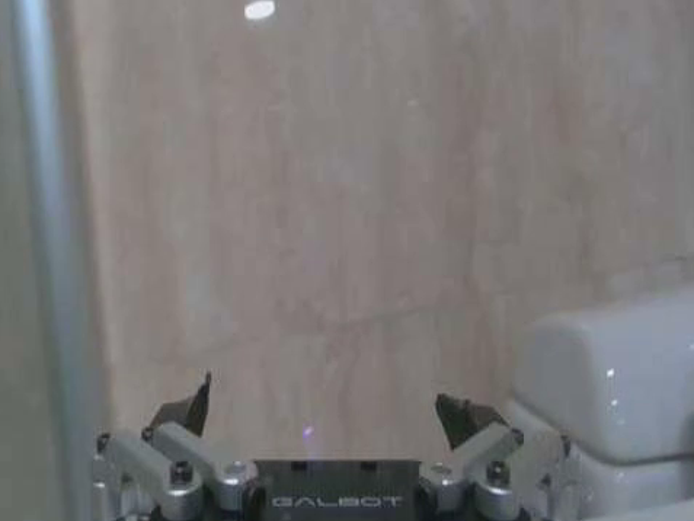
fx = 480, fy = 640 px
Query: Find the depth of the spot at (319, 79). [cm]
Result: Looks like 69.1 centimeters.
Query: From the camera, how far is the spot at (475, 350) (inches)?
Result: I'd say 28.9 inches.
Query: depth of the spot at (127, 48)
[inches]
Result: Maybe 25.4 inches.
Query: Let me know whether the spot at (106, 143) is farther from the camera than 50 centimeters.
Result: Yes.
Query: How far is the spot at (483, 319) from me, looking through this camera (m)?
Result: About 0.736 meters from the camera.
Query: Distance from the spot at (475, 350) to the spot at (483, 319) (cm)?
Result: My estimate is 3.7 centimeters.
